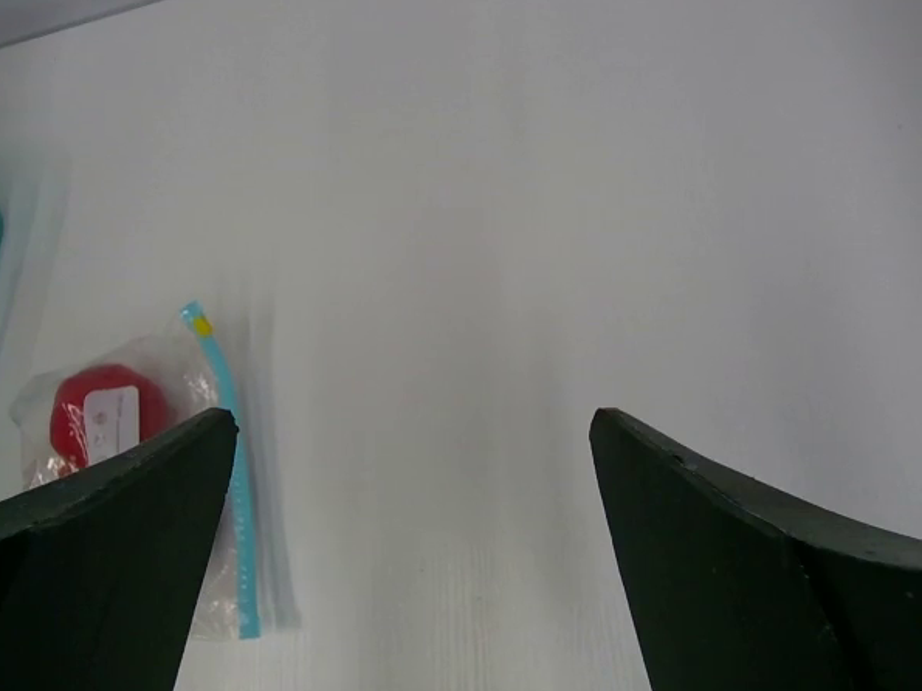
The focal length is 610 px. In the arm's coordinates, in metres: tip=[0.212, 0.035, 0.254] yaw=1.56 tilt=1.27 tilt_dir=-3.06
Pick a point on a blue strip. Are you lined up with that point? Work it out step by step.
Blue strip: pixel (194, 316)
Spot straight below the gripper: (527, 515)
Offset right in the image ≈ -0.219 m
Offset up in the image ≈ 0.135 m
Image right, in the arm's axes = (cos(yaw), sin(yaw)) = (cos(1.56), sin(1.56)) = (0.011, 1.000)
Image up, in the arm's axes = (-sin(yaw), cos(yaw)) = (-1.000, 0.011)
Move = offset right · image right + offset up · image up = -0.219 · (0.011, 1.000) + 0.135 · (-1.000, 0.011) = (-0.137, -0.218) m
New position = tip + move = (0.212, 0.035) + (-0.137, -0.218) = (0.075, -0.183) m
Distance to move = √((-0.137)² + (-0.218)²) = 0.257 m
Lined up (within 0.02 m)? 0.257 ≥ 0.02, so no
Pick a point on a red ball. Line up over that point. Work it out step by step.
Red ball: pixel (101, 377)
Spot straight below the gripper: (527, 515)
Offset right in the image ≈ -0.276 m
Offset up in the image ≈ 0.090 m
Image right, in the arm's axes = (cos(yaw), sin(yaw)) = (cos(1.56), sin(1.56)) = (0.011, 1.000)
Image up, in the arm's axes = (-sin(yaw), cos(yaw)) = (-1.000, 0.011)
Move = offset right · image right + offset up · image up = -0.276 · (0.011, 1.000) + 0.090 · (-1.000, 0.011) = (-0.093, -0.275) m
New position = tip + move = (0.212, 0.035) + (-0.093, -0.275) = (0.119, -0.240) m
Distance to move = √((-0.093)² + (-0.275)²) = 0.290 m
Lined up before the move (within 0.02 m)? 0.290 ≥ 0.02, so no
